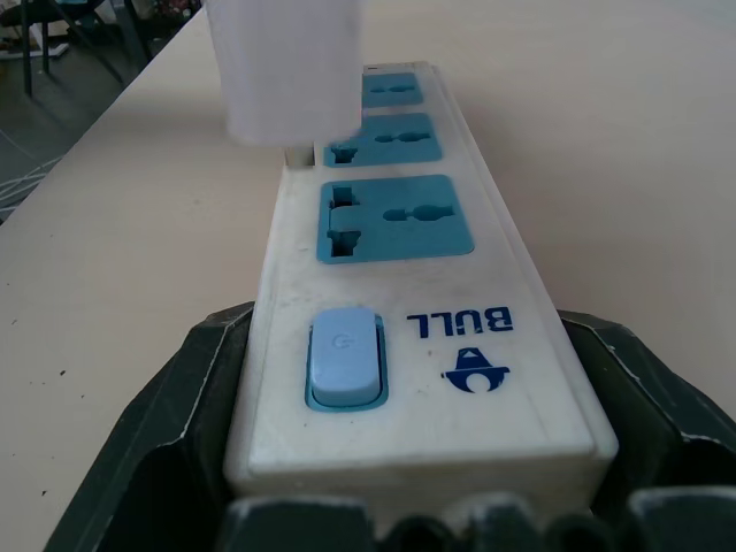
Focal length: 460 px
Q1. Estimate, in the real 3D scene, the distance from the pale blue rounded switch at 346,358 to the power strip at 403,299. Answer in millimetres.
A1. About 18 mm.

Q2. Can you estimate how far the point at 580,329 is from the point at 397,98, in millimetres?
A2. Looks like 109 mm.

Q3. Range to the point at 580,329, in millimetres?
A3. The depth is 78 mm.

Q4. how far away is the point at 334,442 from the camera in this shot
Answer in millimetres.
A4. Depth: 63 mm.

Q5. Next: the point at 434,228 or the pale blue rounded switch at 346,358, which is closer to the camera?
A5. Looks like the pale blue rounded switch at 346,358.

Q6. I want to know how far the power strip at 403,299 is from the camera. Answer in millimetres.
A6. 81 mm, roughly.

